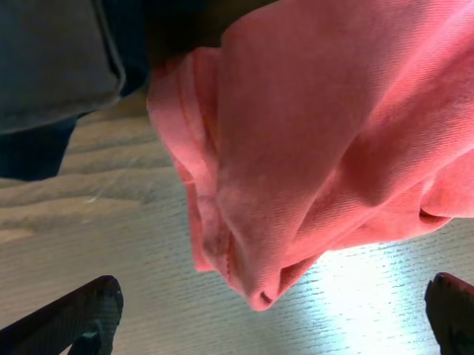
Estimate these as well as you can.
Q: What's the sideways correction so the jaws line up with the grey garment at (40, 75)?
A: left by 1.5 inches
